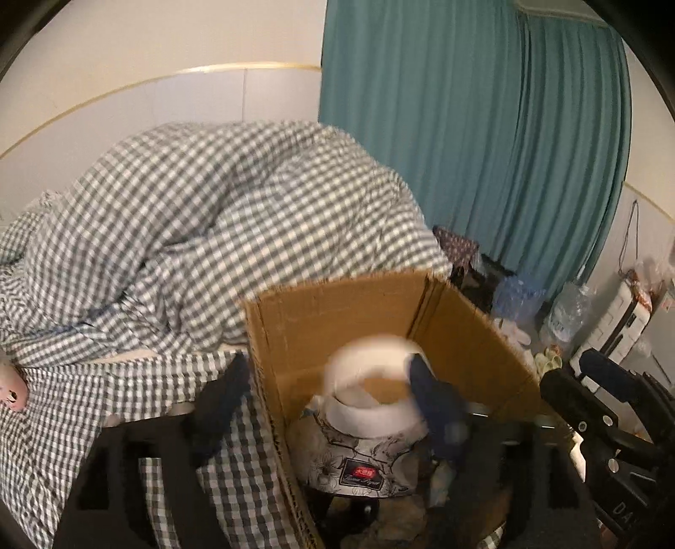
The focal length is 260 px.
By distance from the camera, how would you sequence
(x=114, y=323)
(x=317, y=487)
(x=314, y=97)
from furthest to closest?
1. (x=314, y=97)
2. (x=114, y=323)
3. (x=317, y=487)

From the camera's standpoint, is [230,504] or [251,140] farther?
[251,140]

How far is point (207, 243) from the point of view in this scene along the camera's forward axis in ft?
1.023

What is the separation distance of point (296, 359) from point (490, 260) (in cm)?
216.3

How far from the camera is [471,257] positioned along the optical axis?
166.9cm

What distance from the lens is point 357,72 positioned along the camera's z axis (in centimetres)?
91.0

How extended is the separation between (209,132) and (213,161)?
0.061 m

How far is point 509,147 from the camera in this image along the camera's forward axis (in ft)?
4.497

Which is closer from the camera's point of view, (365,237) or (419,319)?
(419,319)

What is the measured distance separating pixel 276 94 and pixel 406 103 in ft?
2.258

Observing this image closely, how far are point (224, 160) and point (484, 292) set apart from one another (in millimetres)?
1659

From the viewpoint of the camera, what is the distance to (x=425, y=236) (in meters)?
0.442

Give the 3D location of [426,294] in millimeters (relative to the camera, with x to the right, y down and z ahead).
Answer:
(127, 7, 316)

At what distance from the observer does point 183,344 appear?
14.41 inches

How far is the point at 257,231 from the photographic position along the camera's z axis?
32.8cm

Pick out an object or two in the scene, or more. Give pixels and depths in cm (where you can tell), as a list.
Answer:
- heaped checked duvet (190,220): 30.2 cm
- open cardboard box (338,313): 29.8 cm
- floral packet (359,460): 17.6 cm
- white tape roll (371,389)

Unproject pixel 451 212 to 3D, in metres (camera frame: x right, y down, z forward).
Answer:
(0.885, -0.549, 1.649)

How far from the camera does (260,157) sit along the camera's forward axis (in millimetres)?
343
